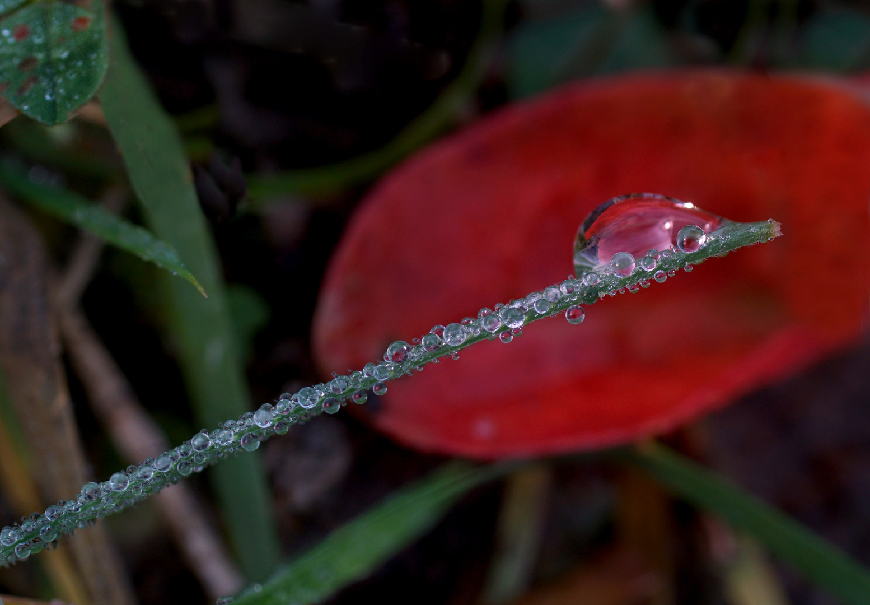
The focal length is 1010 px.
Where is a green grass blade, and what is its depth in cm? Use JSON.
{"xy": [183, 305], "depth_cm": 4.0}
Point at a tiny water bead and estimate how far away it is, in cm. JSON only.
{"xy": [636, 228], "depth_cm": 3.1}
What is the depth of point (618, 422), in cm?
4.2
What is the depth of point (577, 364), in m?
0.045
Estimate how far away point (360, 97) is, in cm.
5.0
